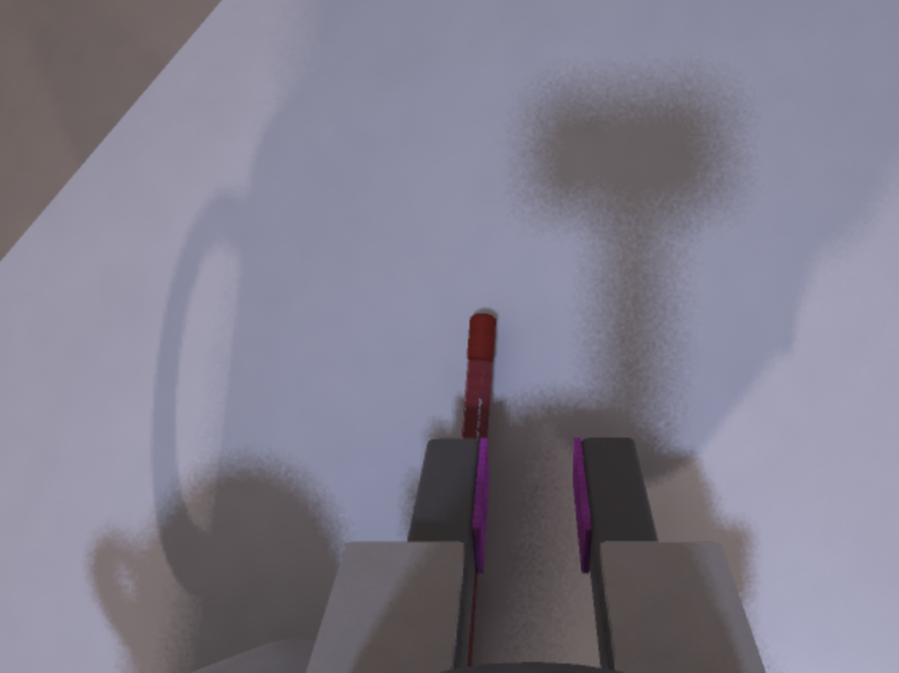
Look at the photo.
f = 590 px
**Question:** Am I to the right of the spot at (420, 233), meaning I should slide left? (Y/N)
**Answer:** Y

**Question:** my fingertips and the spot at (16, 323): how far apart, in centimetres? Leave out the unit.
**Answer:** 24.7

**Question:** up/down in my cam frame to face the spot at (420, 233)
**Answer:** up

**Question:** Depth estimate for the spot at (420, 233), please. (in centimetres) Leave out the unit.
**Answer:** 20.8

